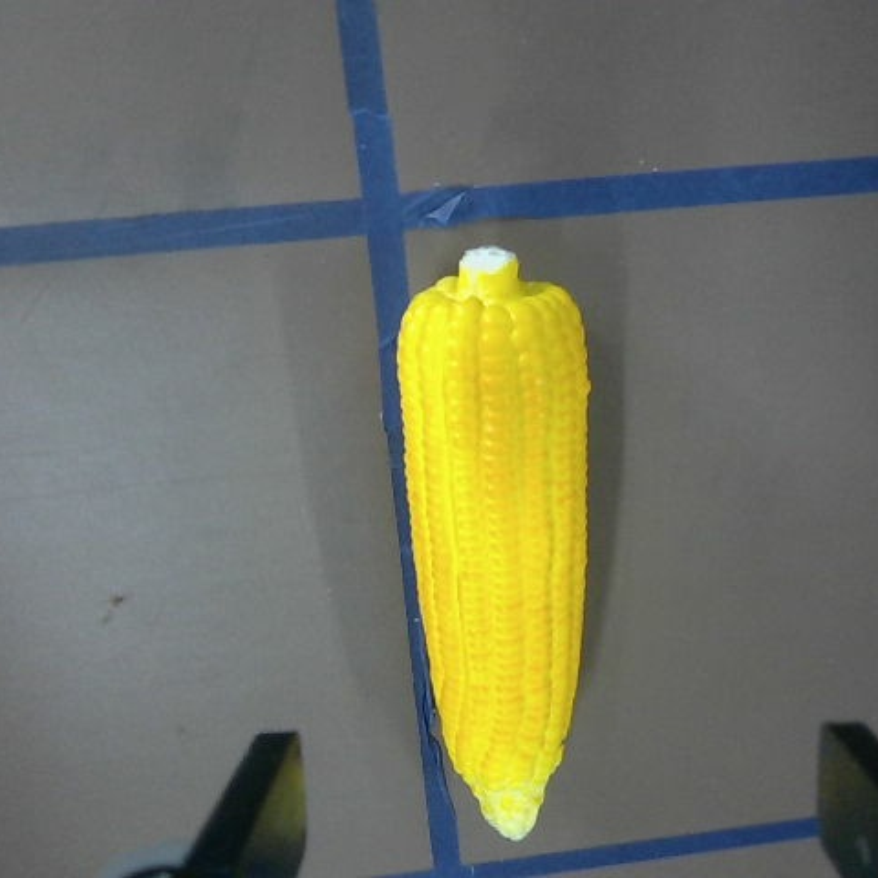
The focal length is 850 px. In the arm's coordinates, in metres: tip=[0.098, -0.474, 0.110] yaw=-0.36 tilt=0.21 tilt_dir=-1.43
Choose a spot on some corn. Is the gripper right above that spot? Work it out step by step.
Corn: at (492, 551)
Where the gripper would land: (513, 593)
Offset right in the image ≈ -0.005 m
Offset up in the image ≈ 0.013 m
Image right, in the arm's axes = (cos(yaw), sin(yaw)) = (cos(-0.36), sin(-0.36)) = (0.936, -0.352)
Image up, in the arm's axes = (-sin(yaw), cos(yaw)) = (0.352, 0.936)
Move = offset right × image right + offset up × image up = -0.005 × (0.936, -0.352) + 0.013 × (0.352, 0.936) = (0.000, 0.014) m
Goal = tip + move = (0.098, -0.474) + (0.000, 0.014) = (0.098, -0.460) m
Distance to move = √(0.000² + 0.014²) = 0.014 m
Lined up (within 0.02 m)? 0.014 < 0.02, so yes
